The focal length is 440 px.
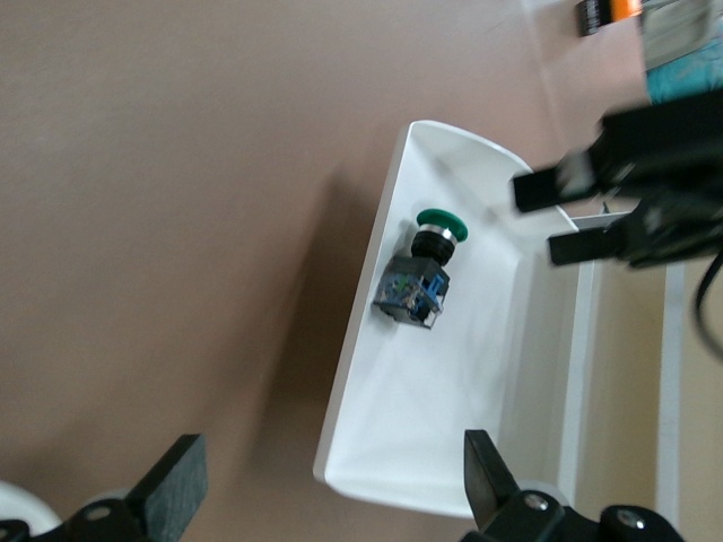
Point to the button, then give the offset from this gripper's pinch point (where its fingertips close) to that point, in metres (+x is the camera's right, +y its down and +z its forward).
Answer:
[423, 271], offset (0.050, -0.065, 0.133)

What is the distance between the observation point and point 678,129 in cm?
22.0

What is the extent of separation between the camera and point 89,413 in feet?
0.801

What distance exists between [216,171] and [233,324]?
10.7 centimetres

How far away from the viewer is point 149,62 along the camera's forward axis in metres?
0.269

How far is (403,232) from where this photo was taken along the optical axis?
328mm

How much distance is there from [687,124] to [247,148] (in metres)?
0.268

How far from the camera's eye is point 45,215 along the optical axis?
23.0cm

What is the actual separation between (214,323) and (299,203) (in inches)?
4.61

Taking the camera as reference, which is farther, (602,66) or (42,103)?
(602,66)

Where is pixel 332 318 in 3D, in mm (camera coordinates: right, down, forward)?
(-28, 37, 379)

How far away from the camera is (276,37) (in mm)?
336

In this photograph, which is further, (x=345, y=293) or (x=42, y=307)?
(x=345, y=293)

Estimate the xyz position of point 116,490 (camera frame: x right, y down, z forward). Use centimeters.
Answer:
(-14.5, 12.6, 25.4)

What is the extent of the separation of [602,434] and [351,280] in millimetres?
243

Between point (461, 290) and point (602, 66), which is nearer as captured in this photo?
point (461, 290)

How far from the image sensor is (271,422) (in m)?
0.332

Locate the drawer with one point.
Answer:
[362, 374]

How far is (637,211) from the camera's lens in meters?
0.282
